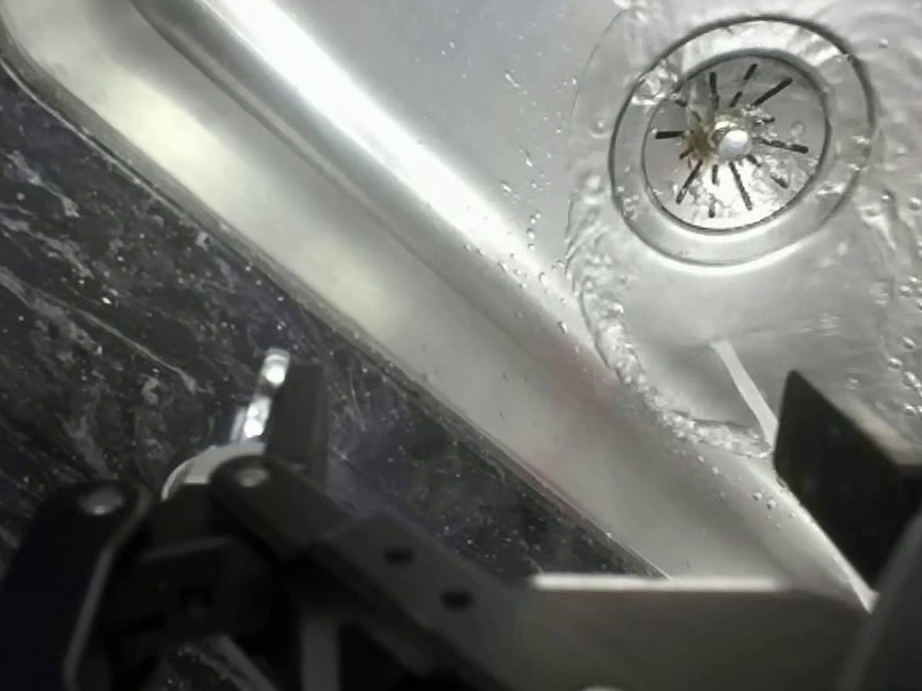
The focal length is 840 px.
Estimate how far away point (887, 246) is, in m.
0.387
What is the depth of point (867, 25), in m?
0.343
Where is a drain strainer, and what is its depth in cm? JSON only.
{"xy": [741, 138], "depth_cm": 36.7}
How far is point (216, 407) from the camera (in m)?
0.267
